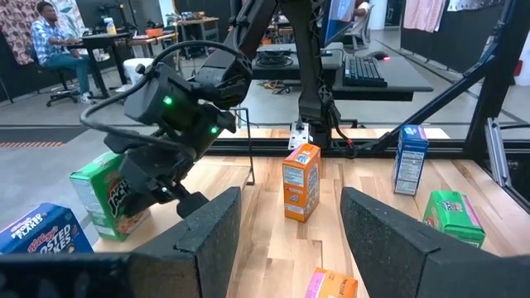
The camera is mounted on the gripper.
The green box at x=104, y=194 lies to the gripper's left.
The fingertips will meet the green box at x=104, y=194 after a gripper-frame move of 24.6 cm to the left, 13.5 cm down and 24.2 cm forward.
